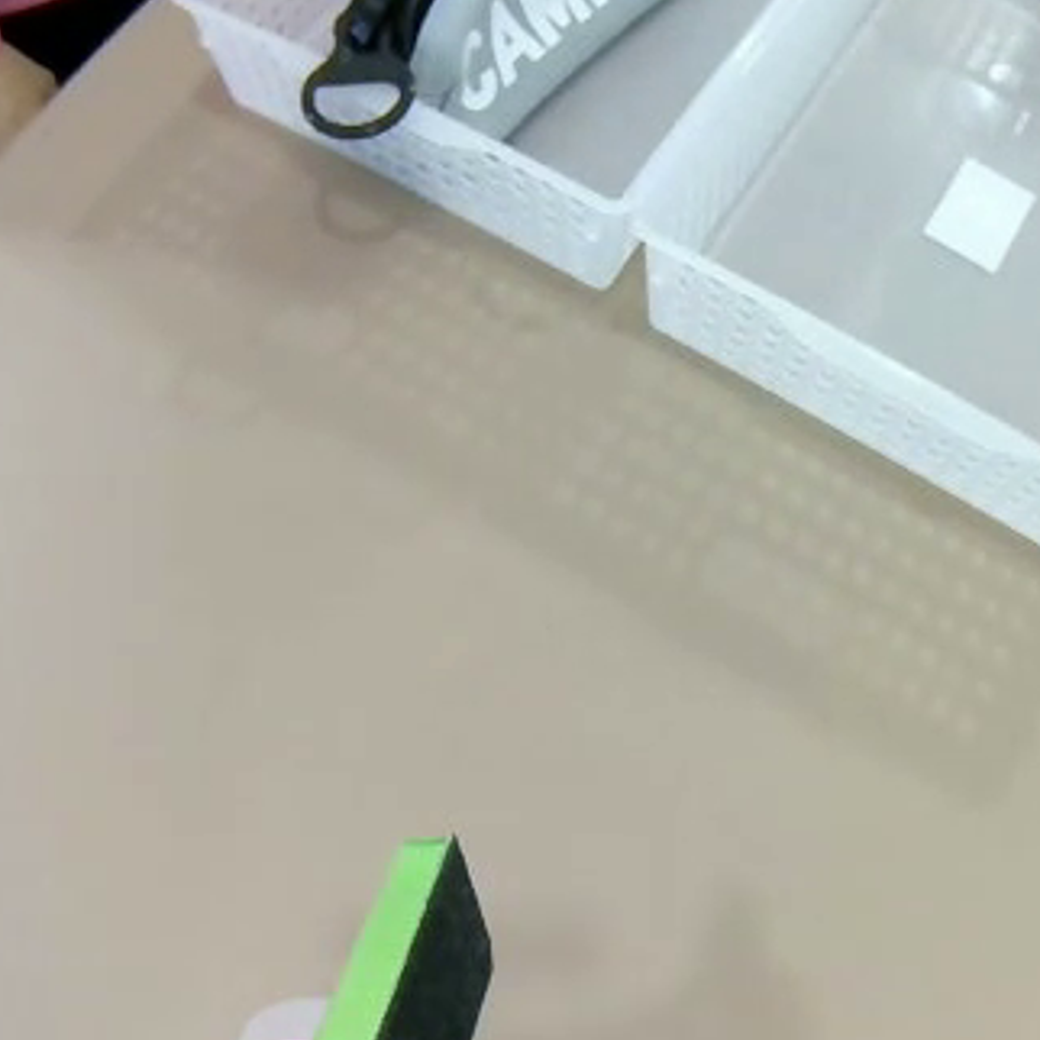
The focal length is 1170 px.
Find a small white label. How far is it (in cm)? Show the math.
Pixel: (980, 214)
Edge pixels: (945, 195), (1015, 236)
Apparent span = sqrt((1015 - 945)^2 + (236 - 195)^2) = 81 px
True span ≈ 3.5 cm
Distance from the camera = focal length * true span / apparent span = 1170 * 3.5 / 81 = 50.6 cm
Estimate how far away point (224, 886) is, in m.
0.368
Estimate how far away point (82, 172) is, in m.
0.454
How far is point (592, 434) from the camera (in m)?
0.437
